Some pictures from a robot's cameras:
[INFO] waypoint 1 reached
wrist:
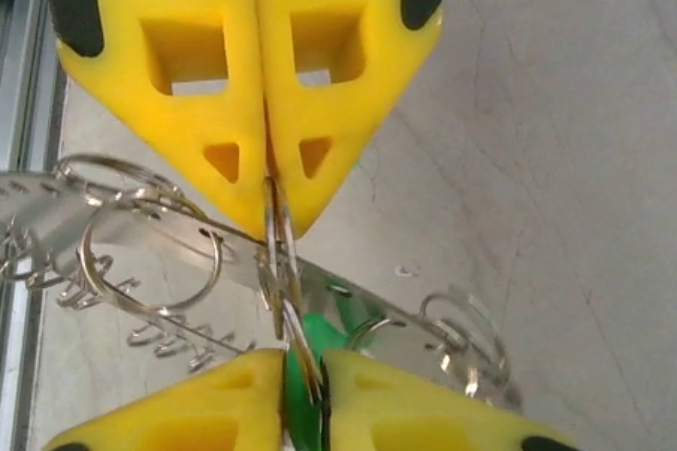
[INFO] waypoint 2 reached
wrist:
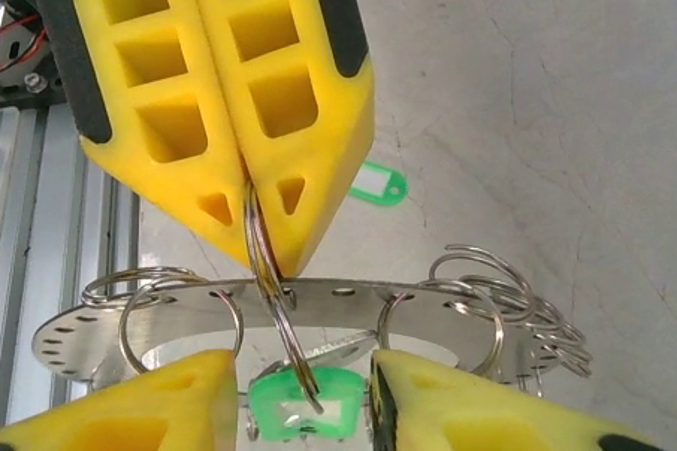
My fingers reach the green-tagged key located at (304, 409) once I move 0.0 cm right, 1.5 cm down and 0.8 cm forward.
